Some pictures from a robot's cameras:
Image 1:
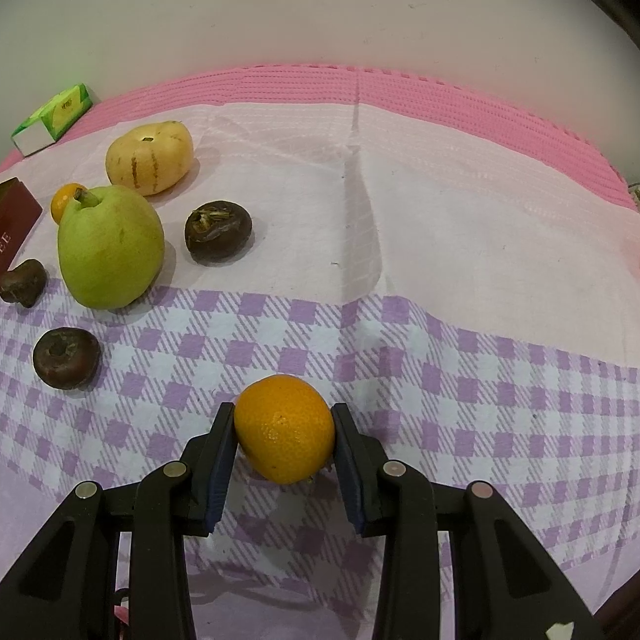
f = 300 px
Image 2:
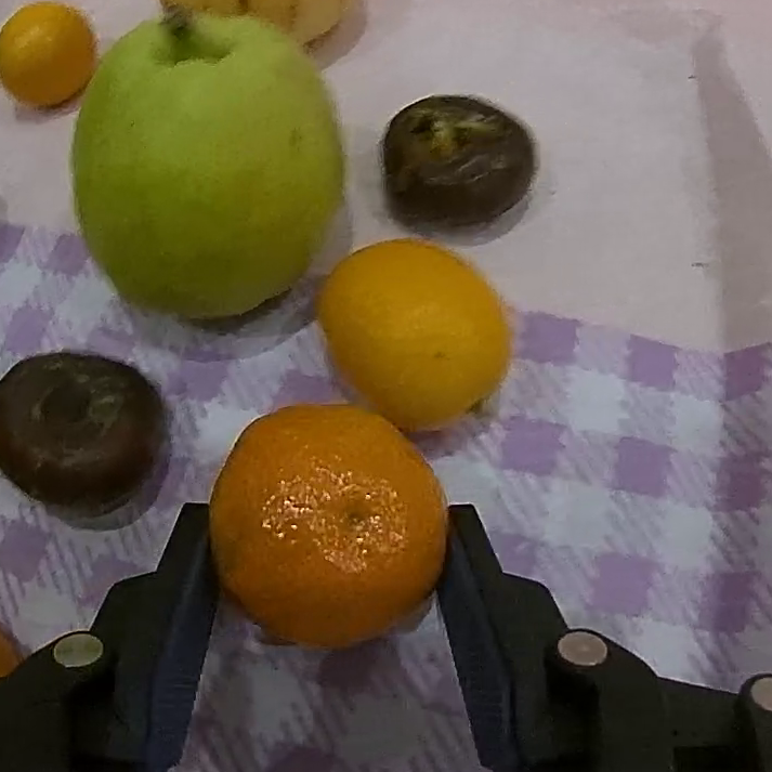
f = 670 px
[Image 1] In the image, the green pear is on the left.
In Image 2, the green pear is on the left.
